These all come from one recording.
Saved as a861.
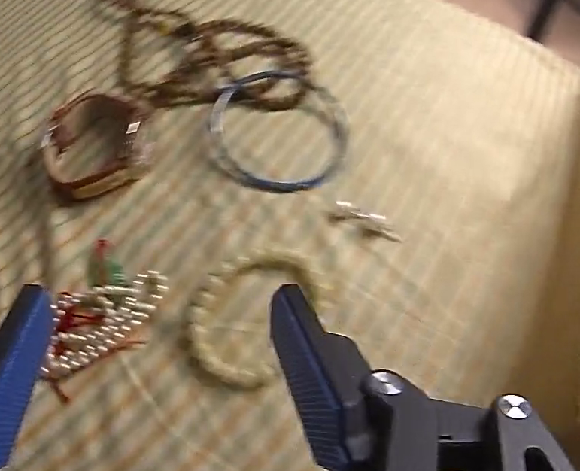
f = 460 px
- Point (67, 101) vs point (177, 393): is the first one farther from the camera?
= yep
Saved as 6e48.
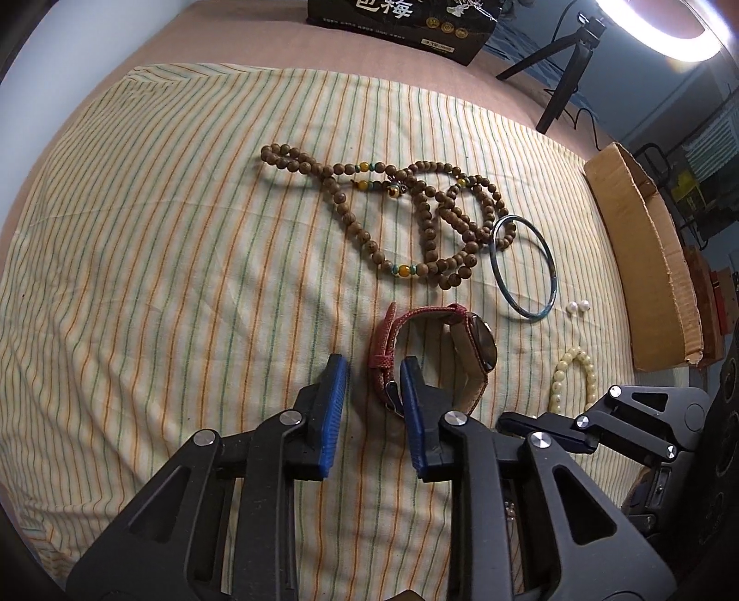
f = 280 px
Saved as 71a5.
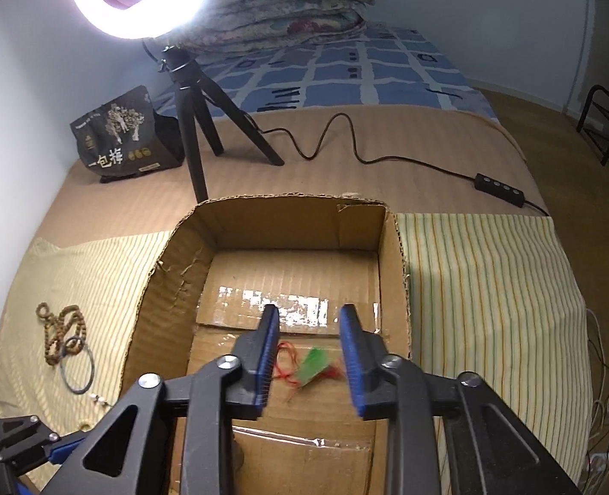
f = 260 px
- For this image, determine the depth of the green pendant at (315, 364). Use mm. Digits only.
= 178
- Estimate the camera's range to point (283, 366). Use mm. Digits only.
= 182
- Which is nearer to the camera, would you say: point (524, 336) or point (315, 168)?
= point (524, 336)
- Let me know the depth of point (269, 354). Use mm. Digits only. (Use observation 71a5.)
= 88
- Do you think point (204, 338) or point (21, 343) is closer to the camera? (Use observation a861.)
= point (21, 343)
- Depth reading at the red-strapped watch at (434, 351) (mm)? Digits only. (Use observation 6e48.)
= 137
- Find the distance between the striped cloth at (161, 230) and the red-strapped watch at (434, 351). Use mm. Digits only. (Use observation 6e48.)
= 154
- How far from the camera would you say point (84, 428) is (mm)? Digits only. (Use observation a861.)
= 164
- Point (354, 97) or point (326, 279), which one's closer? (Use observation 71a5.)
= point (326, 279)
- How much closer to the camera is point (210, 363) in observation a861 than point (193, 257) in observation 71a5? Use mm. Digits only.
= 39
